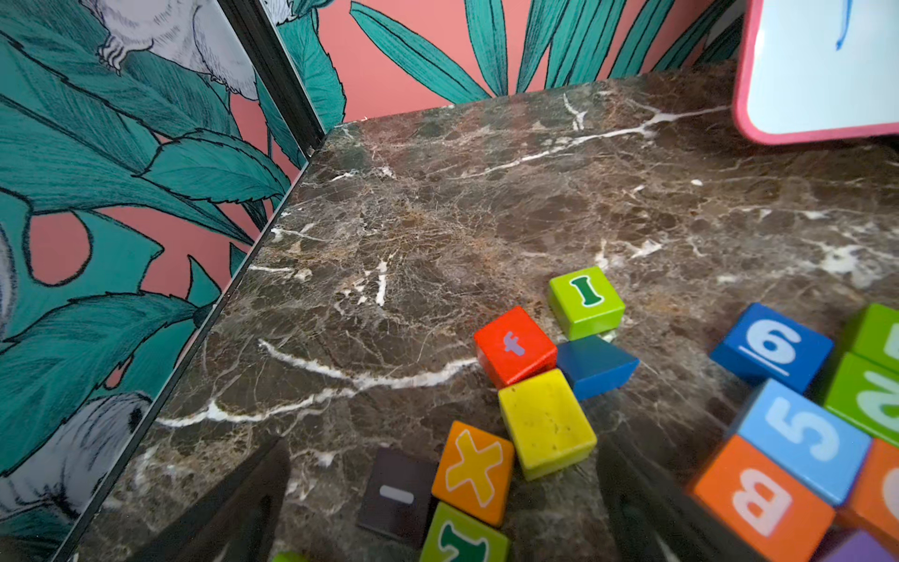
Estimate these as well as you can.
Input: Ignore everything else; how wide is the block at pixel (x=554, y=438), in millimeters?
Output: 30 mm.
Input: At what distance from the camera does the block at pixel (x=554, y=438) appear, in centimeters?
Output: 12.2 cm.
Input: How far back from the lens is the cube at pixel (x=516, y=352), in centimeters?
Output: 14.6 cm.
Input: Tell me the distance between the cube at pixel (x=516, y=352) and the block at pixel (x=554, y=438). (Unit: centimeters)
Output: 3.6 cm.
